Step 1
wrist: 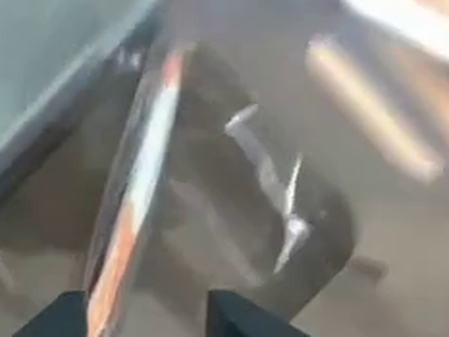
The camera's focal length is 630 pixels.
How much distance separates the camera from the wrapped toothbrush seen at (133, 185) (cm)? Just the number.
24.2
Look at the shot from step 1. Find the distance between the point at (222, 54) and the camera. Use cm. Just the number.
25.1
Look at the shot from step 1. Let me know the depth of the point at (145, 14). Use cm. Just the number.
16.8
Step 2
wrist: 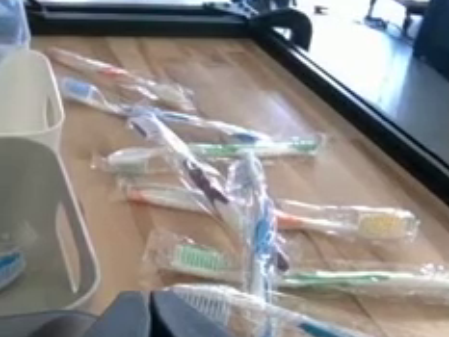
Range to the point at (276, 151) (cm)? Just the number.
52.9
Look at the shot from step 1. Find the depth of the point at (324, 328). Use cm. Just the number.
27.0
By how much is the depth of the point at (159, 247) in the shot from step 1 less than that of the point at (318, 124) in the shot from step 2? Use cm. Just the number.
35.9
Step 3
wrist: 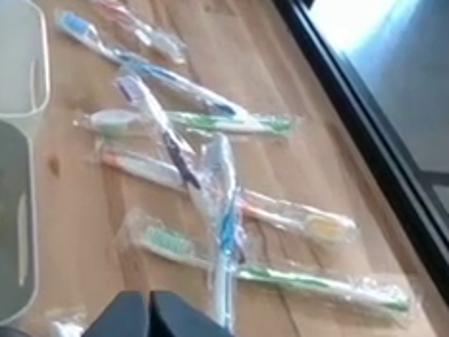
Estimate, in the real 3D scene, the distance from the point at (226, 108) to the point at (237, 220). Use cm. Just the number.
13.6
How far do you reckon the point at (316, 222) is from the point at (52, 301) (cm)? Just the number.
20.8
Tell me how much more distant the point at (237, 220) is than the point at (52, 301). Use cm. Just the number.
9.5
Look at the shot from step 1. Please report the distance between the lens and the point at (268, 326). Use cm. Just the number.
9.3
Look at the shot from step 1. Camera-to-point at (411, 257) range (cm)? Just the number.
27.9
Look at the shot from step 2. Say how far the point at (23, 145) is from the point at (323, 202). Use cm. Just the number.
23.7
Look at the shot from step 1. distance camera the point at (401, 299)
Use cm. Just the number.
27.9
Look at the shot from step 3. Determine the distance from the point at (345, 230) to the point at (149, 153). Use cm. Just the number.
15.5
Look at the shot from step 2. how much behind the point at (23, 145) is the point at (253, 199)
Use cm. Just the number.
9.4
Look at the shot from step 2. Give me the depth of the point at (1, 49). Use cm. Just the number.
43.5
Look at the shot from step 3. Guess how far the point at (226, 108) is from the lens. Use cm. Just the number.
55.4
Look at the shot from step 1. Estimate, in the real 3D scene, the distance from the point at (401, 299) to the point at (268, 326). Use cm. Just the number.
20.1
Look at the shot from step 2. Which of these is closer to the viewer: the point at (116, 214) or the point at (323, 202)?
point at (116, 214)
